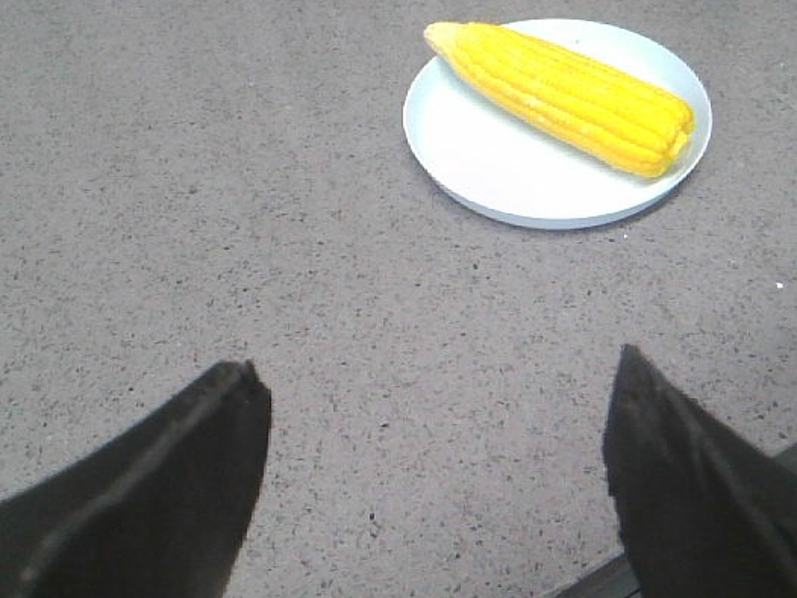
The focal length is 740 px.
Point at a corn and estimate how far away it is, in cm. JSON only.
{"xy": [565, 91], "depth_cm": 42.4}
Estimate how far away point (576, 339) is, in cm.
36.6
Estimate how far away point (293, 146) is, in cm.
47.2
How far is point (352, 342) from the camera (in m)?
0.374
